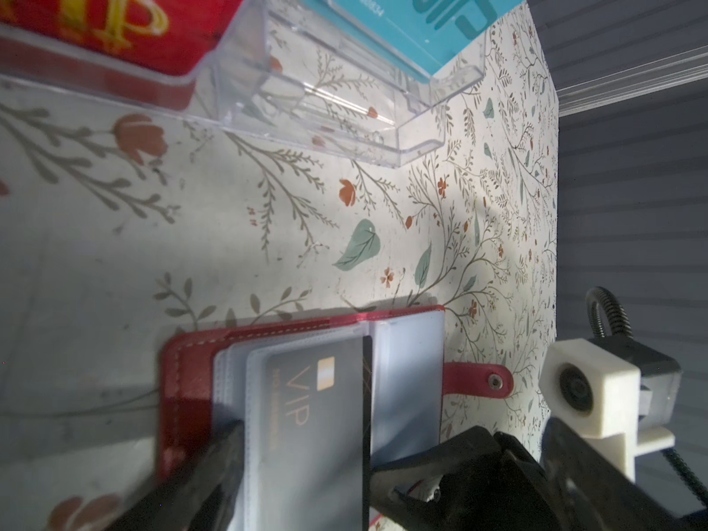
### How far ahead, along the approach direction, is the black VIP card from the gripper fingers?
0.017 metres

